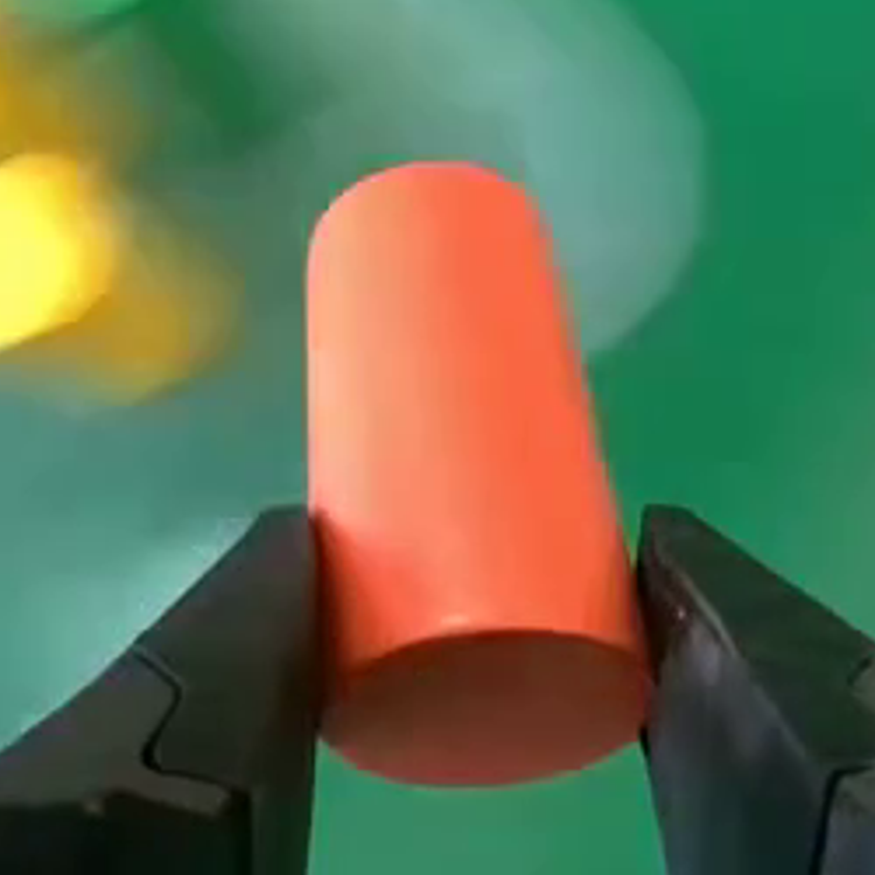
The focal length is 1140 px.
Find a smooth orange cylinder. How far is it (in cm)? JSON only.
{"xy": [456, 477], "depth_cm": 9.5}
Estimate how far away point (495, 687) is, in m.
0.090
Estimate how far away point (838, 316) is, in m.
0.214
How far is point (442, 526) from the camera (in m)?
0.092
